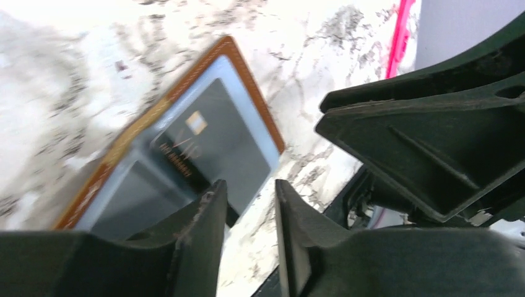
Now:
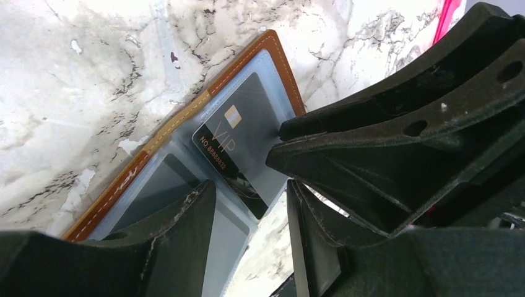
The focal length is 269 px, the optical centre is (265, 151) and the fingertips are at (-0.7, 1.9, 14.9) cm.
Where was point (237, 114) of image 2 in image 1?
[201, 119]
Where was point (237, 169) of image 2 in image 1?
[203, 176]
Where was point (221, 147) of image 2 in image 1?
[185, 155]
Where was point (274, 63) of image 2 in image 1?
[234, 68]
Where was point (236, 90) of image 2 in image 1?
[198, 96]
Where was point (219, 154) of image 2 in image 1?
[183, 161]
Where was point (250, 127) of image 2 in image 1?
[216, 133]
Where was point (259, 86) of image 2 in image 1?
[221, 91]
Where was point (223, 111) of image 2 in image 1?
[185, 118]
